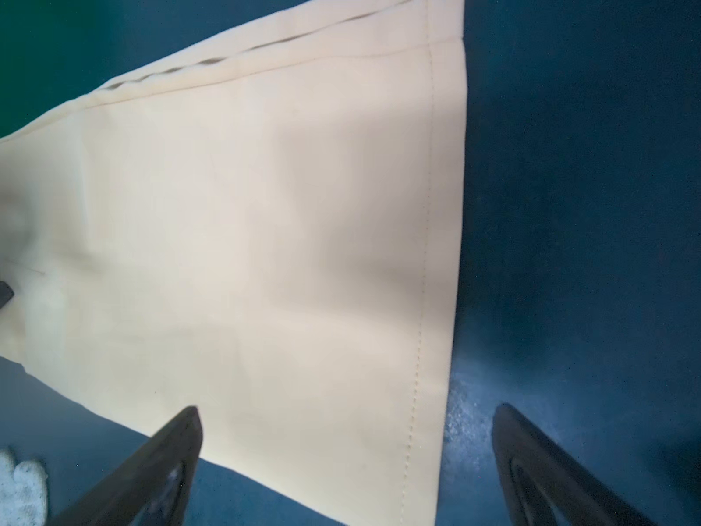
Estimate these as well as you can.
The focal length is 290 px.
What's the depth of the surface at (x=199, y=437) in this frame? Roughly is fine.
10 cm
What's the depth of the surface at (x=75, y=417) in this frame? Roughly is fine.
24 cm
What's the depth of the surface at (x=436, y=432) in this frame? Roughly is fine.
15 cm
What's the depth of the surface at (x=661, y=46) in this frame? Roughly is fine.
11 cm
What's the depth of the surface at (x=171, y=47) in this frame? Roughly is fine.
18 cm
